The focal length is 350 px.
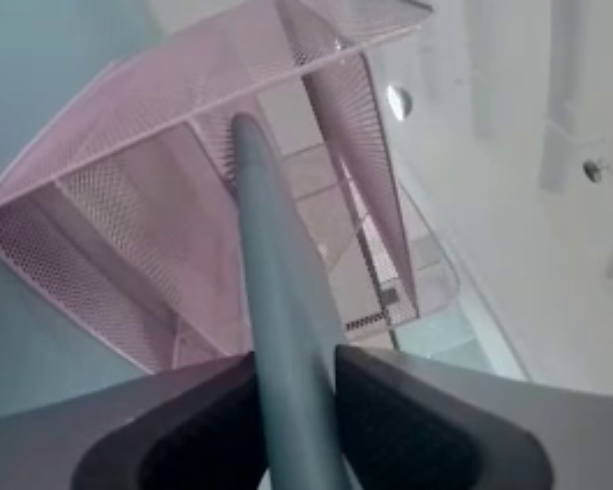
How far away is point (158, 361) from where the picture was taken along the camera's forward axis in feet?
1.034

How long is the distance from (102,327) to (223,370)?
217mm

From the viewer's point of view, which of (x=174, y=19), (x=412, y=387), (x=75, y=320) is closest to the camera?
(x=412, y=387)

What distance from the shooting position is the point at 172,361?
335mm

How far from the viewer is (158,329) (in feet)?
1.096

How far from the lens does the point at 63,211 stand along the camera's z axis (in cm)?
24.5

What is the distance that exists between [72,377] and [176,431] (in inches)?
8.34

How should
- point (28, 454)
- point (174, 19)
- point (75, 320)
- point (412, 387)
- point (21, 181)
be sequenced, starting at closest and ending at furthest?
point (28, 454) < point (412, 387) < point (21, 181) < point (75, 320) < point (174, 19)

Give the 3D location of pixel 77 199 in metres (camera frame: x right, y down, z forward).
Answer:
(-0.117, -0.019, 0.160)

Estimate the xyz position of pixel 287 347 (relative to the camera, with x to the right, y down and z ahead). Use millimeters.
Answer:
(-6, 32, 108)

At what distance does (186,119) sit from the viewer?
13.9 centimetres

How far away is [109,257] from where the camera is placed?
28.5cm

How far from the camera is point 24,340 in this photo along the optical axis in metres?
0.190

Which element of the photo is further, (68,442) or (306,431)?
(306,431)

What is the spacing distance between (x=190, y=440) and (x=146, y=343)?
0.266 metres

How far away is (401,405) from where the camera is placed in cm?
8.4

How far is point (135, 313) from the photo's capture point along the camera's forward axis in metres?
0.307

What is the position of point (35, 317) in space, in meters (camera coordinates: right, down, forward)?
(-0.179, 0.056, 0.203)

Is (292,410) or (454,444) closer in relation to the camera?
(454,444)

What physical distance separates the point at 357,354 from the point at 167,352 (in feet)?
0.930

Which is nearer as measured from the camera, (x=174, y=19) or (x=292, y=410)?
(x=292, y=410)

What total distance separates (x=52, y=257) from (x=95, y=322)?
0.062 metres

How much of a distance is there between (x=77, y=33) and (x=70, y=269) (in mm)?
279
